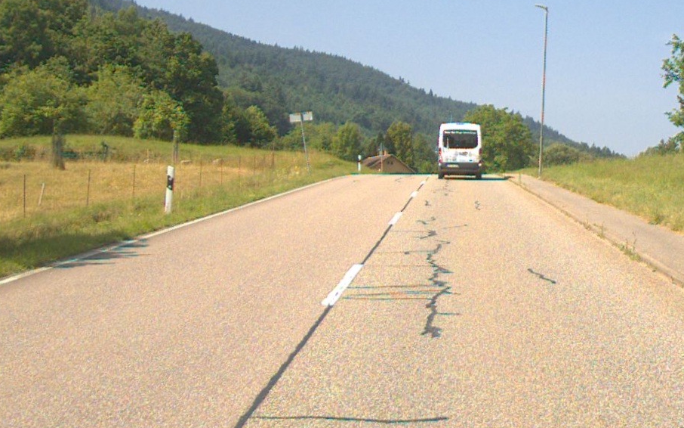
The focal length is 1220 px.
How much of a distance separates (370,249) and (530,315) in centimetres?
751

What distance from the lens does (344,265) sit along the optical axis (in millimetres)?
16140

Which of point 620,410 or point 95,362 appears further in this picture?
point 95,362

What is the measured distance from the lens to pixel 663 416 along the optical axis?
278 inches

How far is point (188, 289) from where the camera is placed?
45.1 ft

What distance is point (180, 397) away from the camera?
26.0ft

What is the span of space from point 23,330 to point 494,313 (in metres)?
4.18

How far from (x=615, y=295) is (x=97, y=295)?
5458mm

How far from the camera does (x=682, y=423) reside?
6810mm

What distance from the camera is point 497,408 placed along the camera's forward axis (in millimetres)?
7307

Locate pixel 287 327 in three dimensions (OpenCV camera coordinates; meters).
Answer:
(-0.47, 0.93, 10.81)

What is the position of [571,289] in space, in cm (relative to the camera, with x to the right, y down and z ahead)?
(250, 80, 1323)

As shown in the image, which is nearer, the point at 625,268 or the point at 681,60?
the point at 625,268

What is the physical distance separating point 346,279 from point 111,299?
2891 millimetres

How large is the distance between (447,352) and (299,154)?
179 ft

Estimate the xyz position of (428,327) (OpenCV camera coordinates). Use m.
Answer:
(0.76, 0.95, 10.80)

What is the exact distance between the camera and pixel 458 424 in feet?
23.0

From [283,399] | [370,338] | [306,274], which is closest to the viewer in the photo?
[283,399]

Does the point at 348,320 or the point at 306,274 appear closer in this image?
the point at 348,320

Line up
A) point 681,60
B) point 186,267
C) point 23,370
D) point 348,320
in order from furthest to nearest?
point 681,60 → point 186,267 → point 348,320 → point 23,370

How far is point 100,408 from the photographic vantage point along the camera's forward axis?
764 centimetres

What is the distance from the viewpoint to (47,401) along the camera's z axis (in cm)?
789

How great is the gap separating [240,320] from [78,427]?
4.20 metres
